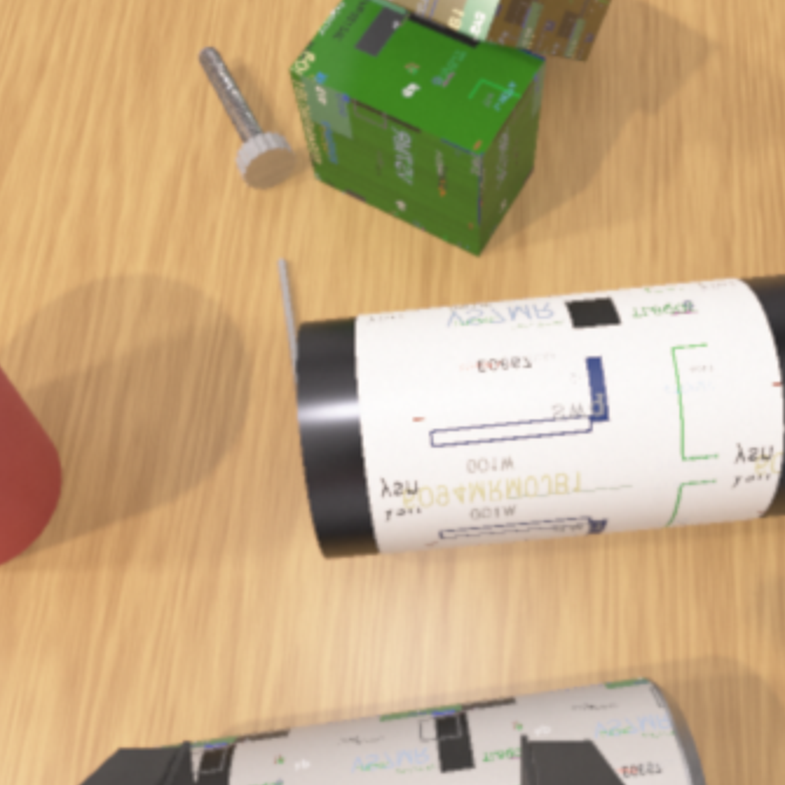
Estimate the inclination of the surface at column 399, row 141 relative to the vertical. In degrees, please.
0°
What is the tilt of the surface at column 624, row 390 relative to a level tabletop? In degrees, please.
12°
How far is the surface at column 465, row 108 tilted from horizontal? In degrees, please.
0°
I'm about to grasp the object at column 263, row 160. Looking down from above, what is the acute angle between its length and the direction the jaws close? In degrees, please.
64°
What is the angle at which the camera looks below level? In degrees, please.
66°
